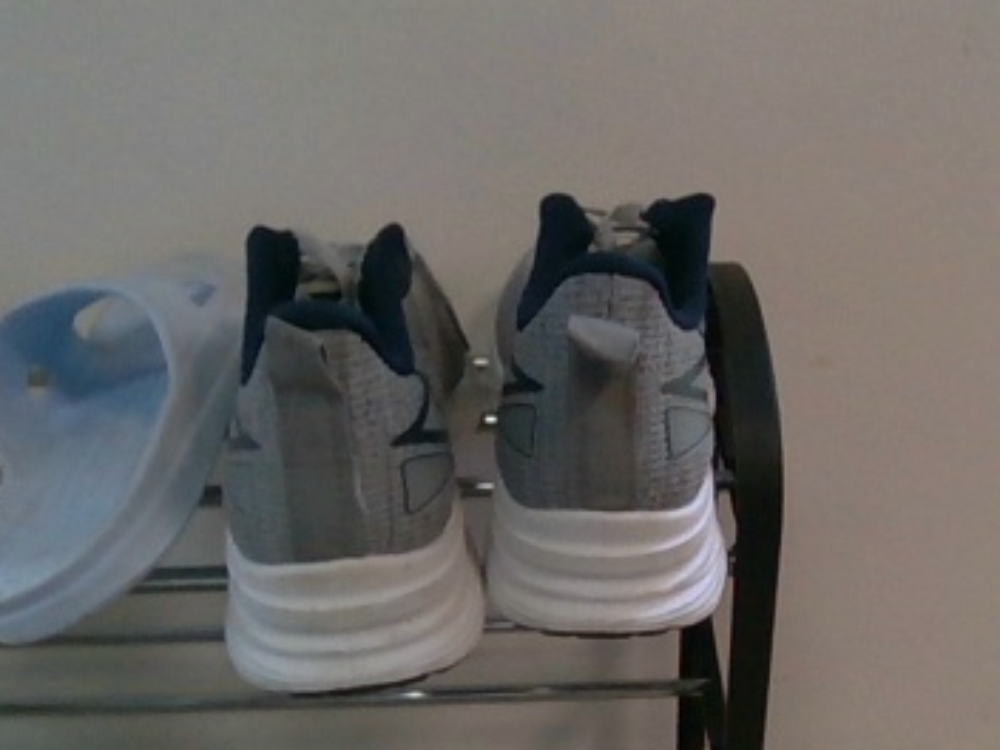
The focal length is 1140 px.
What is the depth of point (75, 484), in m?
0.37
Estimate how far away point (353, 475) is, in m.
0.34
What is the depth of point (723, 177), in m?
0.52
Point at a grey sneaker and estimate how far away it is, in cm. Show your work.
Pixel: (609, 546)
Edge pixels: (605, 217), (605, 632)
Size in the image = 632 - 217 = 415 px
Physical size: about 13.5 cm
Depth = focal length * physical size / size in the image = 1140 * 13.5 / 415 = 37.1 cm
